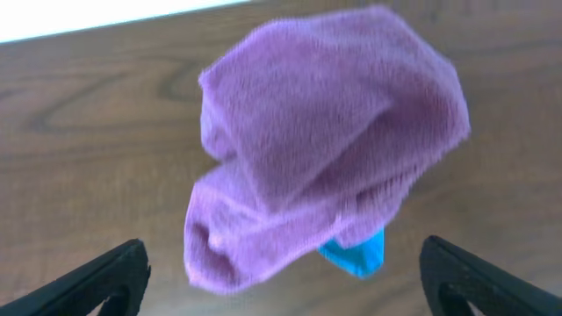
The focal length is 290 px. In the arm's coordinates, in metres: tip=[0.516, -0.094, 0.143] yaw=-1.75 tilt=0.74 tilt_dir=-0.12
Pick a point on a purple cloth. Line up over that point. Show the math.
Purple cloth: at (346, 127)
Where the gripper would land: (286, 255)
Gap right in the picture ≈ 0.037 m
Gap up in the picture ≈ 0.075 m
Picture right, in the arm's axes = (cos(yaw), sin(yaw)) = (cos(-1.75), sin(-1.75)) = (-0.178, -0.984)
Picture up, in the arm's axes = (-sin(yaw), cos(yaw)) = (0.984, -0.178)
Move = gap right × picture right + gap up × picture up = 0.037 × (-0.178, -0.984) + 0.075 × (0.984, -0.178) = (0.067, -0.050) m
Target = tip + move = (0.516, -0.094) + (0.067, -0.050) = (0.583, -0.144) m
Length of the move = √(0.067² + (-0.050)²) = 0.084 m
Already lined up (within 0.02 m)? 0.084 ≥ 0.02, so no
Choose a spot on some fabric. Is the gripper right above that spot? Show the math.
Fabric: at (360, 259)
Where the gripper would land: (286, 255)
Gap right in the picture ≈ 0.056 m
Gap up in the picture ≈ -0.003 m
Picture right, in the arm's axes = (cos(yaw), sin(yaw)) = (cos(-1.75), sin(-1.75)) = (-0.178, -0.984)
Picture up, in the arm's axes = (-sin(yaw), cos(yaw)) = (0.984, -0.178)
Move = gap right × picture right + gap up × picture up = 0.056 × (-0.178, -0.984) + (-0.003) × (0.984, -0.178) = (-0.013, -0.055) m
Target = tip + move = (0.516, -0.094) + (-0.013, -0.055) = (0.503, -0.149) m
Length of the move = √((-0.013)² + (-0.055)²) = 0.057 m
Lined up (within 0.02 m)? 0.057 ≥ 0.02, so no
